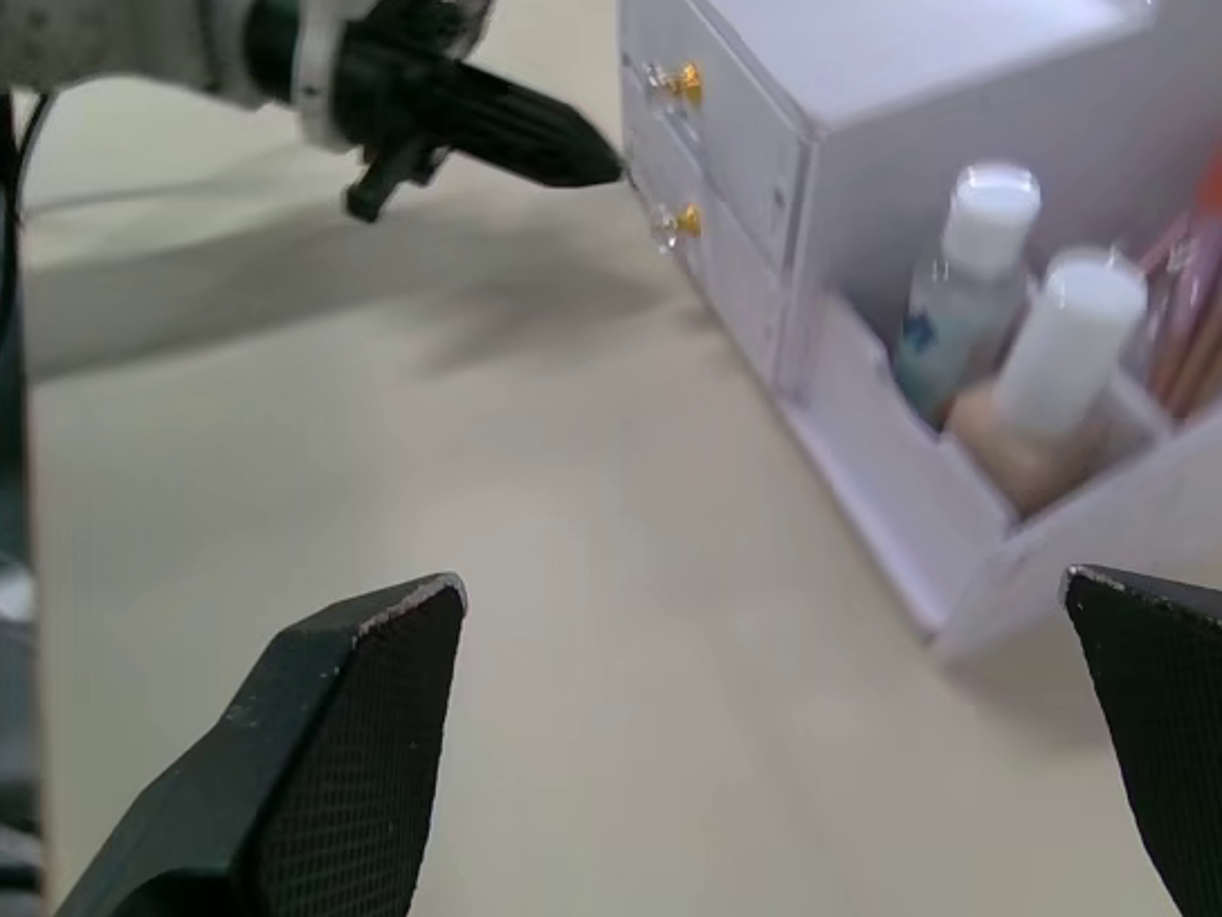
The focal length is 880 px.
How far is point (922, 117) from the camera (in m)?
0.251
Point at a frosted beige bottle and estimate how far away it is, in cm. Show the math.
Position in the image: (1029, 425)
Endpoints: (992, 480), (1138, 275)
Size in pixels = √((1138 − 992)² + (480 − 275)²) = 252 px
Actual size ≈ 6.6 cm
Depth = focal length × actual size / size in pixels = 880 × 6.6 / 252 = 23.0 cm
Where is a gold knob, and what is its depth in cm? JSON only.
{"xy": [679, 86], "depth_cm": 30.3}
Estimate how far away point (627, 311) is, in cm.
36.9
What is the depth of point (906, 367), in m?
0.281
